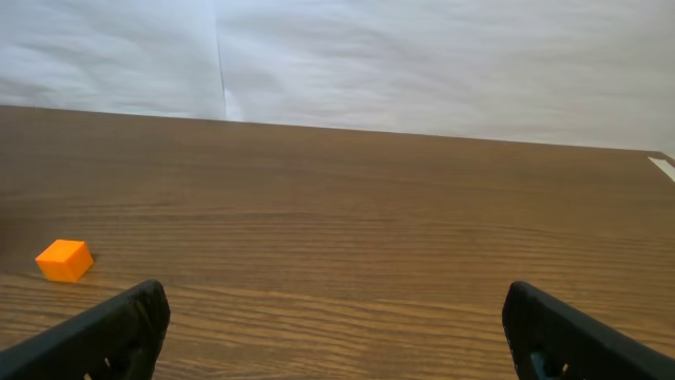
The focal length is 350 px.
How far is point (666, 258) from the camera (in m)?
0.389
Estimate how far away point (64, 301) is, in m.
0.294
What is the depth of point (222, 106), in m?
0.627
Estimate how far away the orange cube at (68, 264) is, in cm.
30.9
